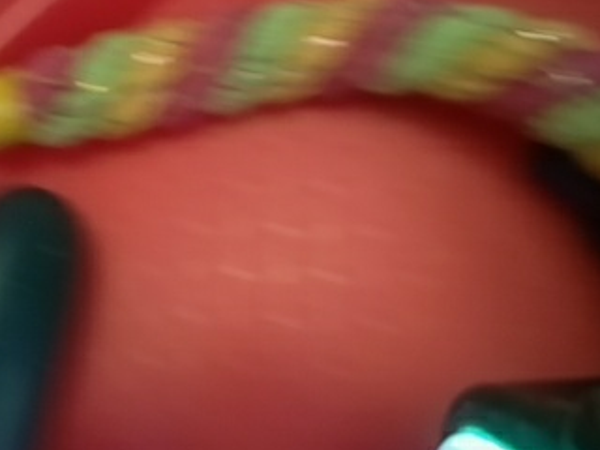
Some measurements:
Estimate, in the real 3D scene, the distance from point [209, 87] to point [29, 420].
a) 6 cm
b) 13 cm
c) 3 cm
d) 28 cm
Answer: a
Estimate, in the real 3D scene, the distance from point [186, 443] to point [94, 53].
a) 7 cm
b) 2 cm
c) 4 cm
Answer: a
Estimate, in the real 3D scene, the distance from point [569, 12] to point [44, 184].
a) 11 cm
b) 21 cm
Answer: a
